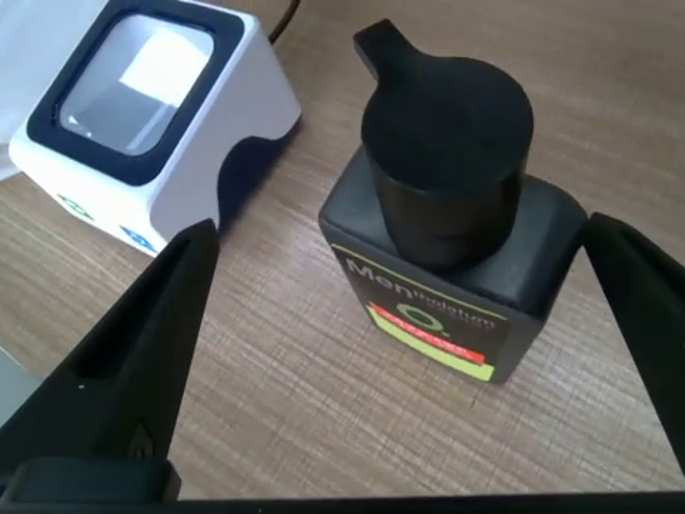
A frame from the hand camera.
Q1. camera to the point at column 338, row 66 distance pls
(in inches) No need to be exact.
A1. 11

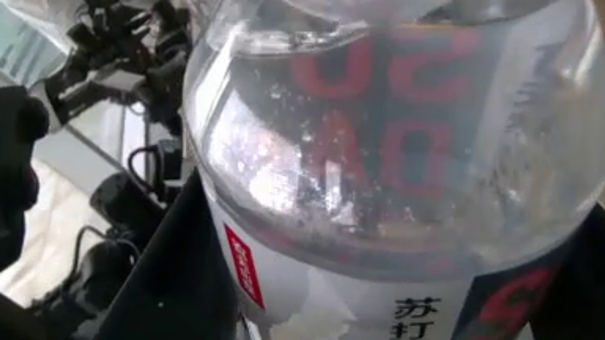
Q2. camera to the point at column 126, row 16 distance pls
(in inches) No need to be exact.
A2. 63

